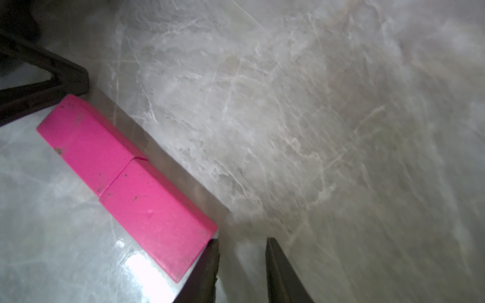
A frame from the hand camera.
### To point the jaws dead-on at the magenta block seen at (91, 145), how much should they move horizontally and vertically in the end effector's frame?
left 8.6 centimetres, up 4.7 centimetres

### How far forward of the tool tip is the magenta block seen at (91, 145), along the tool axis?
approximately 2.5 centimetres

